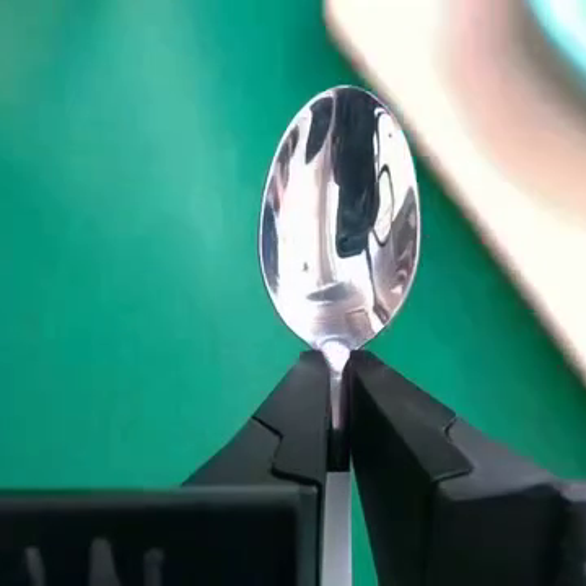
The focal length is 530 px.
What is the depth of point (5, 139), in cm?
28.2
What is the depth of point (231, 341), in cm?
22.0
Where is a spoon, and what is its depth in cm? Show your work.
Location: (341, 192)
Edges: (339, 87), (339, 469)
Apparent size = 469 - 87 = 382 px
Actual size ≈ 7.7 cm
Depth = focal length · actual size / apparent size = 530 · 7.7 / 382 = 10.7 cm
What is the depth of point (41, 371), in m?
0.226
